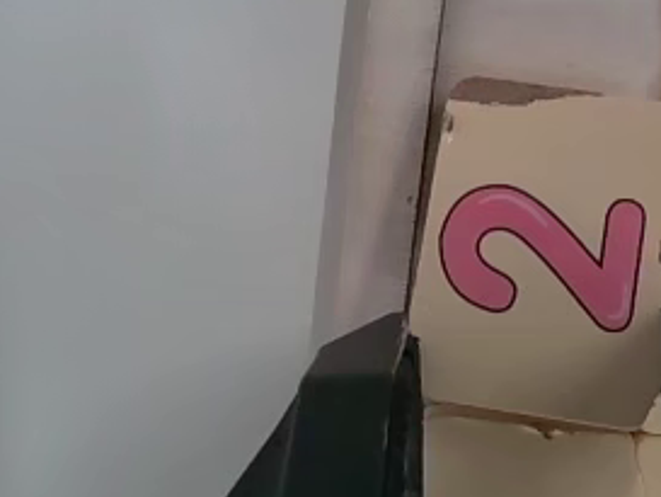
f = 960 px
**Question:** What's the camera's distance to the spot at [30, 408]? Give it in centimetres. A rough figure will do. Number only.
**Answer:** 12

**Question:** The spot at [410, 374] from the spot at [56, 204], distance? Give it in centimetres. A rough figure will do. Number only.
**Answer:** 5

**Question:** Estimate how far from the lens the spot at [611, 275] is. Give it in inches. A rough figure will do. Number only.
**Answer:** 4

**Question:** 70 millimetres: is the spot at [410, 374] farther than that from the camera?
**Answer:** Yep.

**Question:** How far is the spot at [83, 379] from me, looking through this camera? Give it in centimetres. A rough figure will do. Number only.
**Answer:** 12

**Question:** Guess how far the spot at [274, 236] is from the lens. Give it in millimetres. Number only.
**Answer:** 113

